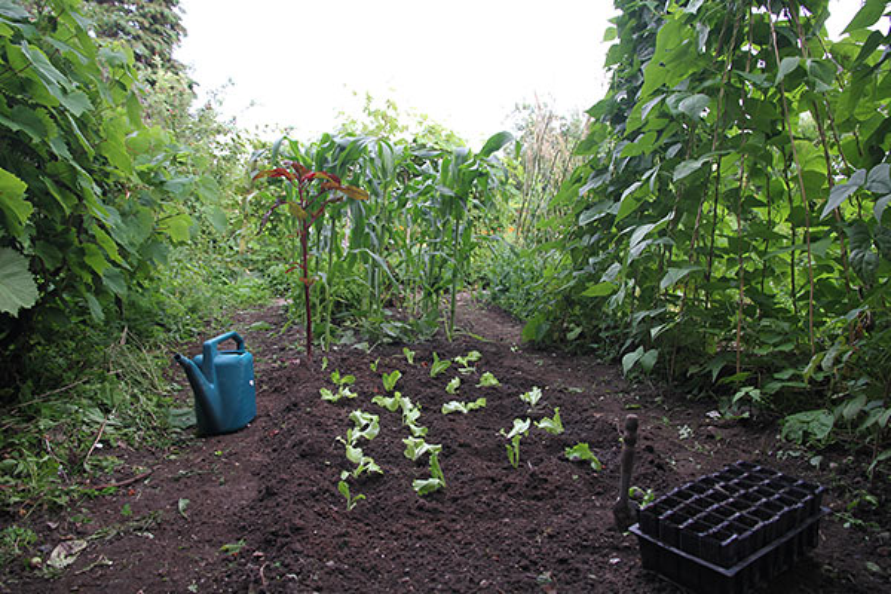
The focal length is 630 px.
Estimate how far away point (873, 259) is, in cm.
158.5
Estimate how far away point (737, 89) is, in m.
2.063
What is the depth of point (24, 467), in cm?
186.5
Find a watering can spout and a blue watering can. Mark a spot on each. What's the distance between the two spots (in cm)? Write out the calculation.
Watering can spout: at (202, 389), depth: about 225.3 cm
Blue watering can: at (222, 386), depth: about 231.8 cm
Difference in the image plane: about 4.6 cm
Depth difference = 231.8 - 225.3 = 6.5 cm
Distance = sqrt(difference in the image plane^2 + depth difference^2) = sqrt(4.6^2 + 6.5^2) = 8.0 cm
